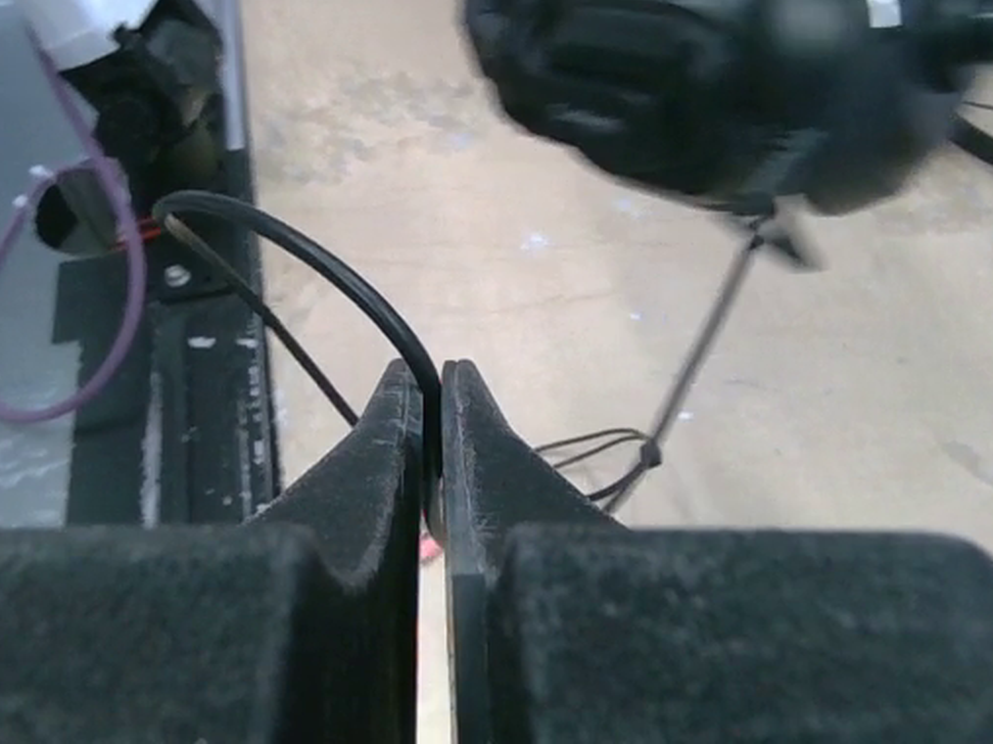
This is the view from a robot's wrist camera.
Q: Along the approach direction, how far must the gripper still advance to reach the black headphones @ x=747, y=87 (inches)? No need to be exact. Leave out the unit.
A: 3
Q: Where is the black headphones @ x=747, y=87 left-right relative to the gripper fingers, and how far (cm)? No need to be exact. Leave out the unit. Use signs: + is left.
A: -7
